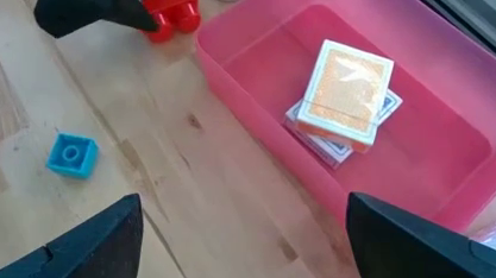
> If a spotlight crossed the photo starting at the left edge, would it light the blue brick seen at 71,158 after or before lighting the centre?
before
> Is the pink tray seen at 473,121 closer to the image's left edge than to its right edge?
no
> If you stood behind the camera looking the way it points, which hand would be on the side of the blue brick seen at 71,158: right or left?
left
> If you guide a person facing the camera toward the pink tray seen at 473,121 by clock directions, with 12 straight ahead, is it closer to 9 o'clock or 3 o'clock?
9 o'clock
